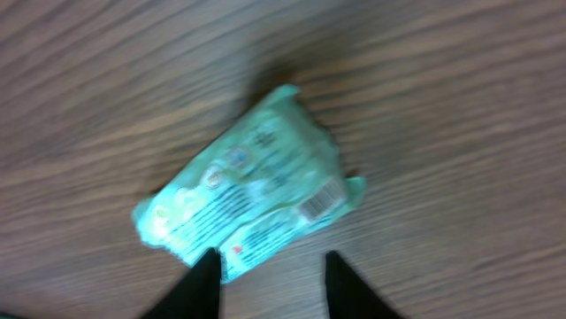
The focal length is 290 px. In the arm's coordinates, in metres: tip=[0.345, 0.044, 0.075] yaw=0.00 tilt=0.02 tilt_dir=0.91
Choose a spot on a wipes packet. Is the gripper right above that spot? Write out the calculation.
Wipes packet: at (262, 190)
Going straight down, the gripper lands at: (279, 189)
Gap right in the picture ~ -0.008 m
Gap up in the picture ~ 0.000 m
Picture right, in the arm's axes = (cos(yaw), sin(yaw)) = (cos(0.00), sin(0.00)) = (1.000, 0.000)
Picture up, in the arm's axes = (-sin(yaw), cos(yaw)) = (0.000, 1.000)
Move = gap right * picture right + gap up * picture up = -0.008 * (1.000, 0.000) + 0.000 * (0.000, 1.000) = (-0.008, 0.000) m
Target = tip + move = (0.345, 0.044) + (-0.008, 0.000) = (0.337, 0.044) m
Distance to move = sqrt((-0.008)**2 + 0.000**2) = 0.008 m
Lined up (within 0.02 m)? 0.008 < 0.02, so yes
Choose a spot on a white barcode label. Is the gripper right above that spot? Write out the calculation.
White barcode label: at (329, 198)
Going straight down, the gripper lands at: (279, 189)
Gap right in the picture ~ 0.025 m
Gap up in the picture ~ -0.007 m
Picture right, in the arm's axes = (cos(yaw), sin(yaw)) = (cos(0.00), sin(0.00)) = (1.000, 0.000)
Picture up, in the arm's axes = (-sin(yaw), cos(yaw)) = (0.000, 1.000)
Move = gap right * picture right + gap up * picture up = 0.025 * (1.000, 0.000) + (-0.007) * (0.000, 1.000) = (0.025, -0.007) m
Target = tip + move = (0.345, 0.044) + (0.025, -0.007) = (0.370, 0.037) m
Distance to move = sqrt(0.025**2 + (-0.007)**2) = 0.026 m
Lined up (within 0.02 m)? 0.026 >= 0.02, so no
